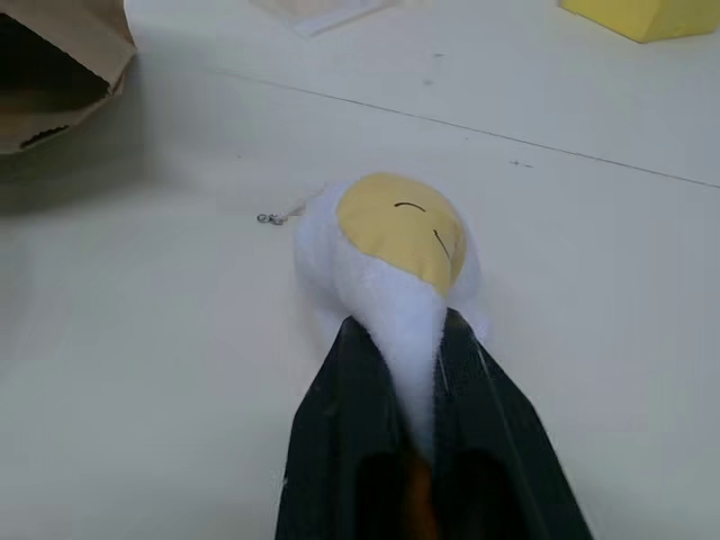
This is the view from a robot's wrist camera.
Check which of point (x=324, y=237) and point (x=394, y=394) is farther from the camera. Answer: Of the pair point (x=324, y=237) and point (x=394, y=394), the one farther out is point (x=324, y=237).
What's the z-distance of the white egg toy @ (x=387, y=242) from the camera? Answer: The white egg toy @ (x=387, y=242) is at a depth of 8.2 centimetres.
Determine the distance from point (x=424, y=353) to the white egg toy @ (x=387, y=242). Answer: The estimated distance from the white egg toy @ (x=387, y=242) to point (x=424, y=353) is 2.3 centimetres.
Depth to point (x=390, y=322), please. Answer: Measured from the camera, point (x=390, y=322) is 7.3 centimetres away.
